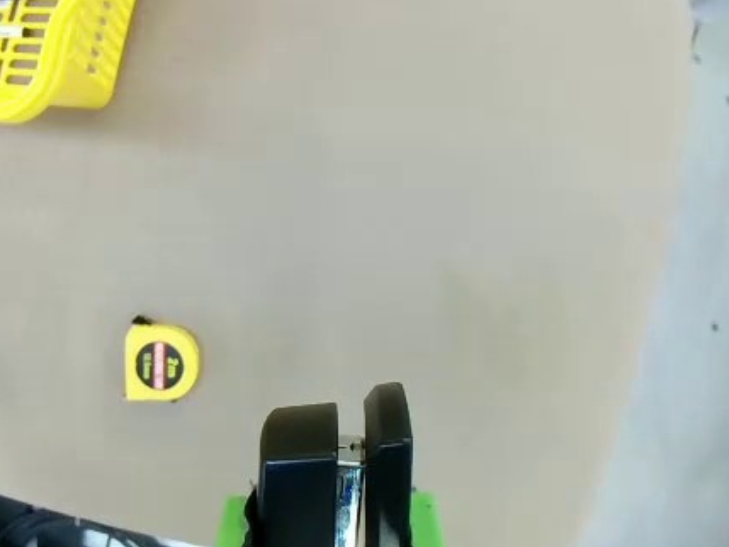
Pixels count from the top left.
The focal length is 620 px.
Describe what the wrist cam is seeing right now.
A mostly bare beige-grey surface with a small yellow tape measure toward the lower left and part of a yellow plastic basket in the top left corner. Black gripper fingers with bright green parts beside them come in from the bottom edge. There's a paler area down the right side and some dark patterned material in the bottom left corner.
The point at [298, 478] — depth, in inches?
Roughly 4.5 inches.
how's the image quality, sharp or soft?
Bright but somewhat soft
